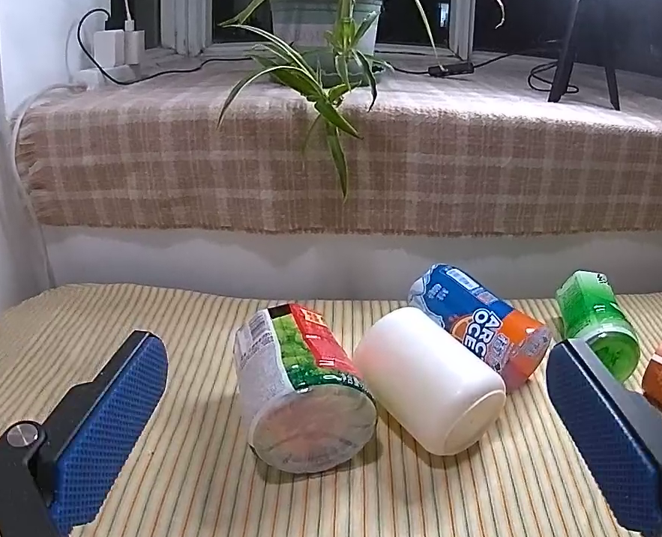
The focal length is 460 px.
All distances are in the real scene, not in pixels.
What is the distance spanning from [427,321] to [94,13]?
61.4cm

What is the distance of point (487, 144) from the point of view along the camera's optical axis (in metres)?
0.411

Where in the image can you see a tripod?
(587,0)

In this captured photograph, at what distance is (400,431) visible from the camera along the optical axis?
31.9 cm

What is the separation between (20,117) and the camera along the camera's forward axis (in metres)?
0.406

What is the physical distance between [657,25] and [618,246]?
1.058 metres

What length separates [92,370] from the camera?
13.94 inches

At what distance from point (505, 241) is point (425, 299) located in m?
0.146

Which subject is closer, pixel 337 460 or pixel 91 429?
pixel 91 429

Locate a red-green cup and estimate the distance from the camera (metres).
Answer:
[303, 394], 0.249 metres

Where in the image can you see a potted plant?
(329, 20)

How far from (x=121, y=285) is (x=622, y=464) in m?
0.491

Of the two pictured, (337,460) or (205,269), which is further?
(205,269)

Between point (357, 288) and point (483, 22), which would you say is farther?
point (483, 22)

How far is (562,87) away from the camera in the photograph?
18.42 inches

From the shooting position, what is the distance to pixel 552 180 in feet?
1.408

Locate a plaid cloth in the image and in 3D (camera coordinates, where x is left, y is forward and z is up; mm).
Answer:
[389,169], at (-56, 430, 94)

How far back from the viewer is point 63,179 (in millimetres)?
436

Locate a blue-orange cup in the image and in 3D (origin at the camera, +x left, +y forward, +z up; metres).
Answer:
[482, 326], at (-0.116, 0.341, -0.047)

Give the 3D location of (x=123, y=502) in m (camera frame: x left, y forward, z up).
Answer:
(0.134, 0.249, -0.155)

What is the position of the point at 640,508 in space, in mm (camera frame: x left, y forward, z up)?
(-53, 60, -45)

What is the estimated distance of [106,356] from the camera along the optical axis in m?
0.373

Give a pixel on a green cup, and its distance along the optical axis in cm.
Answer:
(599, 323), 32.3 cm
